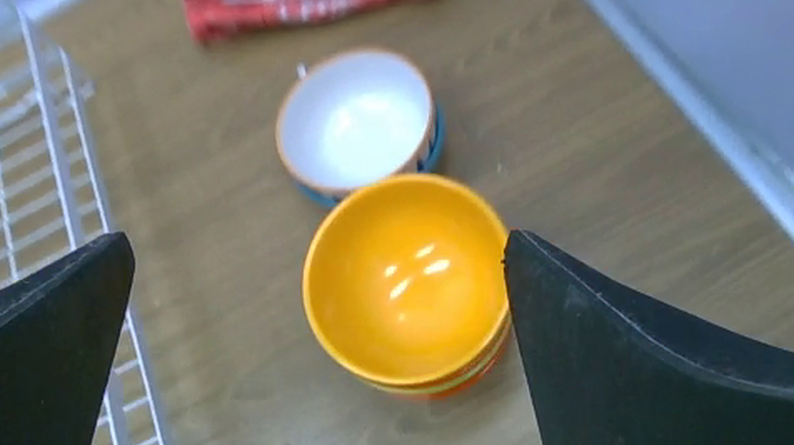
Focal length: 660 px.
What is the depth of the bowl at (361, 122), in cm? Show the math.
True size ≈ 11.1 cm
Edge pixels: (279, 150), (431, 94)
Size in pixels = √((431 − 279)² + (150 − 94)²) = 162 px
Distance from the camera = focal length × true size / size in pixels = 660 × 11.1 / 162 = 45.2 cm
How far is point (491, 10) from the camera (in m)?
0.53
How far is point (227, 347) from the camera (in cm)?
47.1
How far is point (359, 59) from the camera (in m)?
0.47
